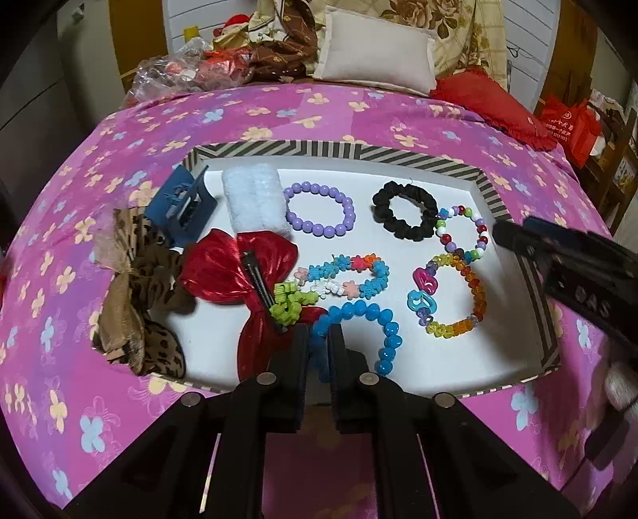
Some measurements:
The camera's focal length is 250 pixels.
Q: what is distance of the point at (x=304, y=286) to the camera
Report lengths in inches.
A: Approximately 6.9 inches.
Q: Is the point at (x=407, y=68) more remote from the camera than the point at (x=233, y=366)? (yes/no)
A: Yes.
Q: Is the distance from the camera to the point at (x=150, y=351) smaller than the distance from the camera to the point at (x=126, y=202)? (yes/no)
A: Yes.
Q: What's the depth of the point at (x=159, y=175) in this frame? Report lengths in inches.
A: Approximately 10.3 inches.
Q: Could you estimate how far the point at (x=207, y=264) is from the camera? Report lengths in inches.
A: Approximately 5.8 inches.
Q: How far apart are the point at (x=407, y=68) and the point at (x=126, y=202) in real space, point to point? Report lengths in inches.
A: Approximately 32.4 inches.
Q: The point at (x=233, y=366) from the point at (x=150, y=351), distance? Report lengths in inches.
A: Approximately 2.2 inches.
